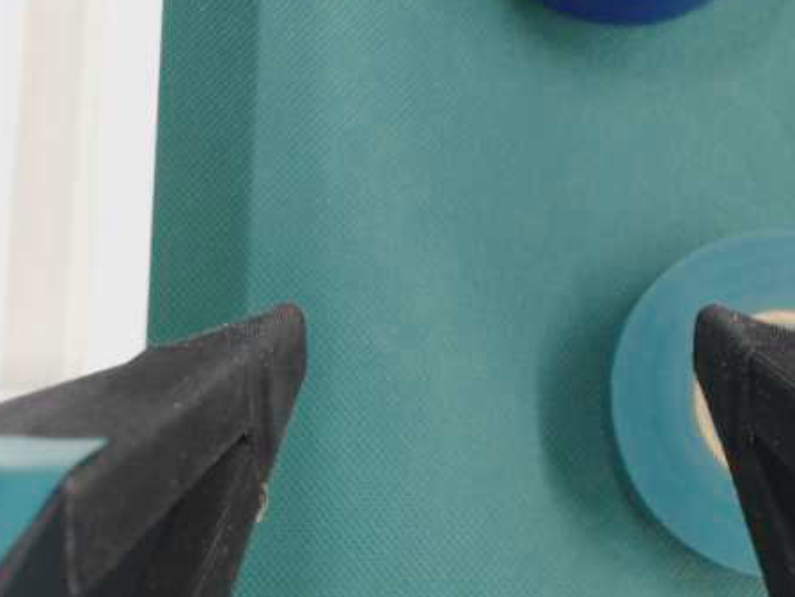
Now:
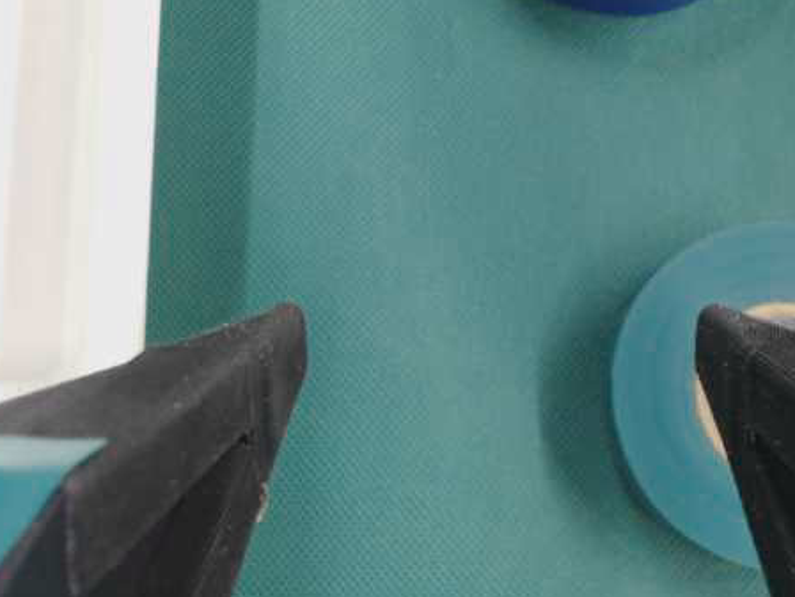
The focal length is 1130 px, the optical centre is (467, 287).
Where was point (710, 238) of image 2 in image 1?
[709, 246]
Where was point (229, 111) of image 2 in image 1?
[231, 120]
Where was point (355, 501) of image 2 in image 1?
[355, 508]
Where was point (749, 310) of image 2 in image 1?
[748, 313]
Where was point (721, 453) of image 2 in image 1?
[720, 459]
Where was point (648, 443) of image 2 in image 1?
[647, 450]
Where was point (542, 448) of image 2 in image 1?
[541, 455]
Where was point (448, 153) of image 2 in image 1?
[448, 162]
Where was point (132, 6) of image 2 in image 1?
[134, 15]
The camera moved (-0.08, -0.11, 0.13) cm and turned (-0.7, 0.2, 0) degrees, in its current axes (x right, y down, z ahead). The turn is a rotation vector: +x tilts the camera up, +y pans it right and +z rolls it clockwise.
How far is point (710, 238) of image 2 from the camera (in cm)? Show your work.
Same point in image 1: (709, 246)
Lens distortion: small
With the camera's turn undone = (709, 246) rotated by (0.7, -0.2, 0) degrees = (705, 232)
Shift in y = 232 - 238 = -6 px, too small to triangulate
Depth by eye: about 23.3 cm
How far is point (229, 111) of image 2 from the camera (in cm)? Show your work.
Same point in image 1: (231, 120)
Lens distortion: small
With the camera's turn undone = (231, 120) rotated by (0.7, -0.2, 0) degrees = (226, 106)
Shift in y = 106 - 111 = -5 px, too small to triangulate
Depth by eye: about 25.2 cm
